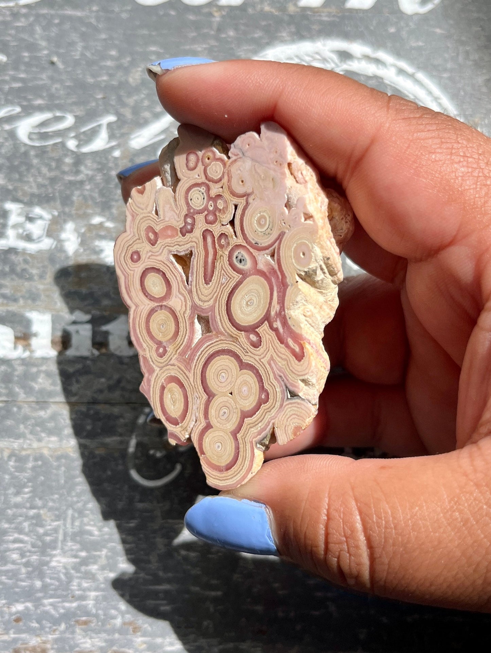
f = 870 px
Input: For this image, determine the depth of the pink banded stone at (232, 292).
Output: ~15.8 cm.
Input: Depth to the spot at (201, 337), please.
Output: ~16.3 cm.
Input: Distance, the pink banded stone at (232, 292) to the spot at (201, 337)?
Output: ~1.1 cm.
Input: Estimate how far the spot at (281, 183) lies from the spot at (417, 467) in the physical scene.
Output: ~5.4 cm.
Input: i need the depth for the spot at (417, 467)
Output: ~14.6 cm.
